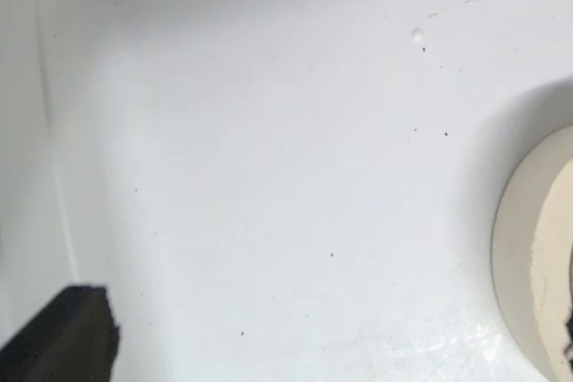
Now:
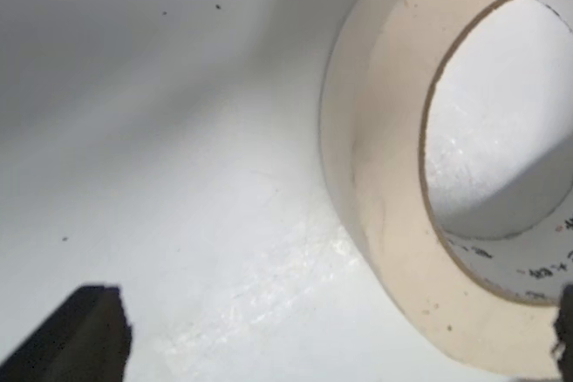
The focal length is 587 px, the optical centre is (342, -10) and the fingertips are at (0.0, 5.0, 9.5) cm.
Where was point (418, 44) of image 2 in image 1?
out of view
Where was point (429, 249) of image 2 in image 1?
[564, 330]
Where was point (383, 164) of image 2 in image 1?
[549, 256]
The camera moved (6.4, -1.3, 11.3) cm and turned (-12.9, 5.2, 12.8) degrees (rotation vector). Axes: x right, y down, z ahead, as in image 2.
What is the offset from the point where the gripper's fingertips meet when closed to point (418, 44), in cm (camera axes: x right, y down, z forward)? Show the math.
Match in image 1: out of view, so can't triangulate
Estimated depth ≈ 14.4 cm
Right of the camera = (x - centre x) * depth / focal length = (418 - 342) * 14.4 / 587 = 1.9 cm
Down from the camera = (y - centre y) * depth / focal length = (44 - (-10)) * 14.4 / 587 = 1.3 cm
Offset = (right, down, depth) - fingertips = (1.9, 1.3, 14.4) - (0.0, 5.0, 9.5) = (1.9, -3.7, 4.9) cm
If I closed now, would that point be between the fingertips? no
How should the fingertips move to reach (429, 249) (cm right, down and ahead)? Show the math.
Match in image 1: (564, 330)
Lens distortion: small, but non-square pixels can throw off triangulation
Estimated depth ≈ 14.7 cm
Right of the camera ≈ 2.2 cm
Down from the camera ≈ 6.1 cm
Offset = (right, down, depth) - fingertips = (2.2, 6.1, 14.7) - (0.0, 5.0, 9.5) = (2.2, 1.1, 5.2) cm
If I closed now, would that point be between the fingertips? no
